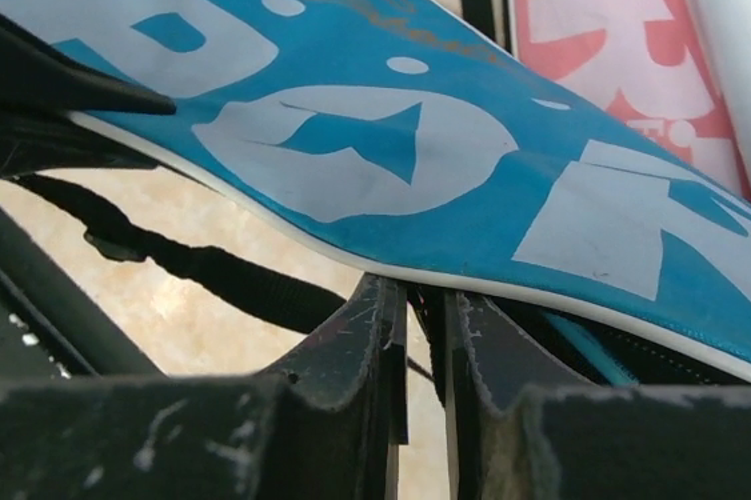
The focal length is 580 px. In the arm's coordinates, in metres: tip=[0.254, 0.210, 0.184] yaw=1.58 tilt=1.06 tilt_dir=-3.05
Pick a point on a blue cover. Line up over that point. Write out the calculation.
Blue cover: pixel (362, 114)
Where the gripper would land: (482, 278)
Offset right in the image: about -0.026 m
Offset up in the image: about 0.049 m
Image right, in the arm's axes = (cos(yaw), sin(yaw)) = (cos(1.58), sin(1.58)) = (-0.009, 1.000)
Image up, in the arm's axes = (-sin(yaw), cos(yaw)) = (-1.000, -0.009)
Move = offset right * image right + offset up * image up = -0.026 * (-0.009, 1.000) + 0.049 * (-1.000, -0.009) = (-0.049, -0.026) m
Goal = tip + move = (0.254, 0.210) + (-0.049, -0.026) = (0.205, 0.184) m
Length of the move = sqrt((-0.049)^2 + (-0.026)^2) = 0.055 m
Already lined up (within 0.02 m)? 0.055 >= 0.02, so no
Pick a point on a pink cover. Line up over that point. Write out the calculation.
Pink cover: pixel (606, 39)
Where the gripper would land: (482, 278)
Offset right in the image: about 0.069 m
Offset up in the image: about 0.121 m
Image right, in the arm's axes = (cos(yaw), sin(yaw)) = (cos(1.58), sin(1.58)) = (-0.009, 1.000)
Image up, in the arm's axes = (-sin(yaw), cos(yaw)) = (-1.000, -0.009)
Move = offset right * image right + offset up * image up = 0.069 * (-0.009, 1.000) + 0.121 * (-1.000, -0.009) = (-0.122, 0.068) m
Goal = tip + move = (0.254, 0.210) + (-0.122, 0.068) = (0.132, 0.278) m
Length of the move = sqrt((-0.122)^2 + 0.068^2) = 0.140 m
Already lined up (within 0.02 m)? 0.140 >= 0.02, so no
